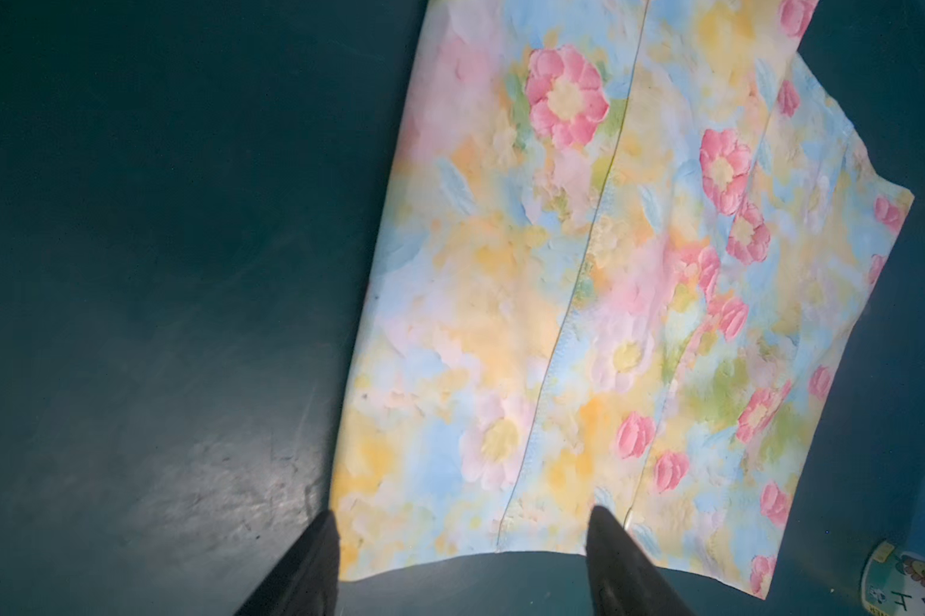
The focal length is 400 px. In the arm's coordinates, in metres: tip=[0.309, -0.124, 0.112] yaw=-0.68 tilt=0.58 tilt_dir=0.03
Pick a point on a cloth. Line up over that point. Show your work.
Cloth: pixel (643, 217)
Where the gripper would land: (373, 375)
Error right in the picture ≈ 0.158 m
Error up in the picture ≈ 0.066 m
Picture right, in the arm's axes = (cos(yaw), sin(yaw)) = (cos(-0.68), sin(-0.68)) = (0.778, -0.629)
Picture up, in the arm's axes = (-sin(yaw), cos(yaw)) = (0.629, 0.778)
Move = error right × picture right + error up × picture up = 0.158 × (0.778, -0.629) + 0.066 × (0.629, 0.778) = (0.164, -0.048) m
Goal = tip + move = (0.309, -0.124) + (0.164, -0.048) = (0.473, -0.172) m
Length of the move = √(0.164² + (-0.048)²) = 0.171 m
Lined up before moving (within 0.02 m)? 0.171 ≥ 0.02, so no
